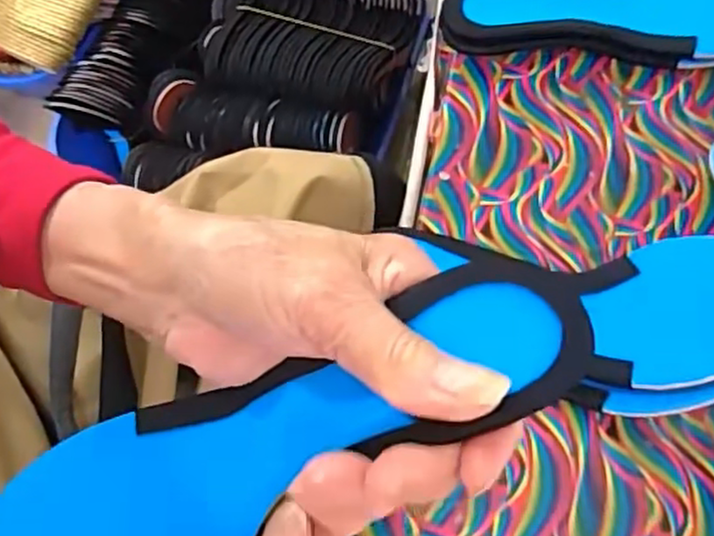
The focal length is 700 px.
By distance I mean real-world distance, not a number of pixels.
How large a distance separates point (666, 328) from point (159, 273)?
26.5cm

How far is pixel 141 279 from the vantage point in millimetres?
247

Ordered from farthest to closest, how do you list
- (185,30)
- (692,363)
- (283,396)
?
(185,30), (692,363), (283,396)

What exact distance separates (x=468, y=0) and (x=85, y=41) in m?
0.807

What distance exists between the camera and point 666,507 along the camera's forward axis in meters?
0.388

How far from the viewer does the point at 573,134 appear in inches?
18.69

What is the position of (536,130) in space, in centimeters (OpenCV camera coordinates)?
(11.6, -9.2, 47.4)

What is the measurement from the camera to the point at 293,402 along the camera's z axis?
246mm

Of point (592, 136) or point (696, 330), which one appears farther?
point (592, 136)

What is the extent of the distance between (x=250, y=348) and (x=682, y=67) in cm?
39.3

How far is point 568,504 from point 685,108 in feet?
0.902

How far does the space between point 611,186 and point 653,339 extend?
11.7 centimetres

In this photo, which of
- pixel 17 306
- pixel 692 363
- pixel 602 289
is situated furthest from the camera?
pixel 17 306

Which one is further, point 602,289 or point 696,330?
point 602,289

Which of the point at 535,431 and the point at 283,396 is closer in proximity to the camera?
the point at 283,396

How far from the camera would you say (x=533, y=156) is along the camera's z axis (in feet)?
1.527

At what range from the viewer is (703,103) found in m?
0.492

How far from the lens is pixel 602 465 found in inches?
15.45

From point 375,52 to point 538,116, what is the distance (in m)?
0.559

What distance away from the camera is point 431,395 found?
0.668 feet

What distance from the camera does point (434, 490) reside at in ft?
0.677

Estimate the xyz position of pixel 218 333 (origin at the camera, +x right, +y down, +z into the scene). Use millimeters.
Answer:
(-48, 22, 235)

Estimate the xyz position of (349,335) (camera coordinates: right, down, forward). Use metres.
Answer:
(-0.003, 0.020, 0.214)
